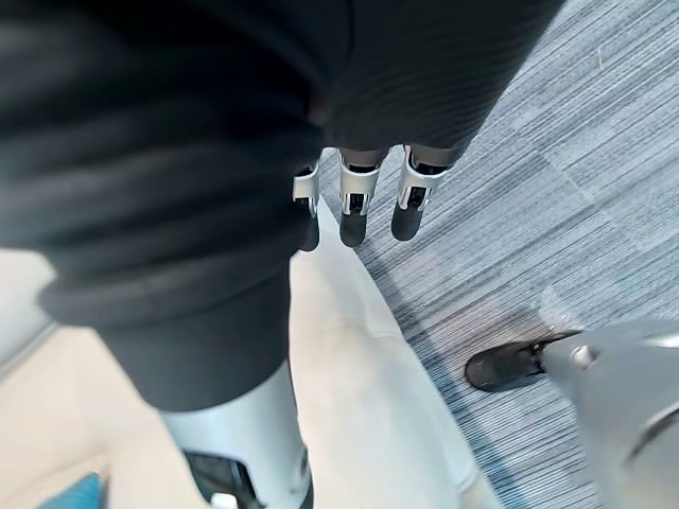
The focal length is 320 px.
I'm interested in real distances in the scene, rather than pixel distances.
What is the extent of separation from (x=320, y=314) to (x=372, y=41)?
0.295 m

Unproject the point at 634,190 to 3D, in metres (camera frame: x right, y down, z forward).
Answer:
(0.469, -0.121, 0.498)

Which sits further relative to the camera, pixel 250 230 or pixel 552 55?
pixel 552 55

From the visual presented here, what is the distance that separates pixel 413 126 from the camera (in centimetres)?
8.5

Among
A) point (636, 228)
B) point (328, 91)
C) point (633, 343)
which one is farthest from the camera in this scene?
point (636, 228)

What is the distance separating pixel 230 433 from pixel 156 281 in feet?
0.120

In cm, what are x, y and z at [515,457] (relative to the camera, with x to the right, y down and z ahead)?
(28.5, 29.9, 50.7)

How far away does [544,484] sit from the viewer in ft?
1.603

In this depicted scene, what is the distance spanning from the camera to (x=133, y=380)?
6.1 centimetres

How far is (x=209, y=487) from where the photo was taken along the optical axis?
0.071m

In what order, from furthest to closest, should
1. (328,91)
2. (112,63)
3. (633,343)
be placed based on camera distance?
(633,343), (328,91), (112,63)

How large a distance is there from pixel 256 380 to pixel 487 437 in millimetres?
587

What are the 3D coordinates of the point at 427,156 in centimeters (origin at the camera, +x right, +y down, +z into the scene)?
(3.6, -4.3, 12.5)

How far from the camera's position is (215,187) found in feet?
0.165

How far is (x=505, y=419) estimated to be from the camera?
0.519 m

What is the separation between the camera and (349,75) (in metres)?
0.063

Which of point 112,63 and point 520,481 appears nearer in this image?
point 112,63

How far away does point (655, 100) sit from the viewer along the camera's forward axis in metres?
0.501

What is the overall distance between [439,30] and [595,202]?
2.010 feet

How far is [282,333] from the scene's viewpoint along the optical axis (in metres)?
0.070

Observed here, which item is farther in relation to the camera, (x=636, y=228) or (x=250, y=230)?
(x=636, y=228)

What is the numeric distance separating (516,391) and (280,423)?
56.4cm

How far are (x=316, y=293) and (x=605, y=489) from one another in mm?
274
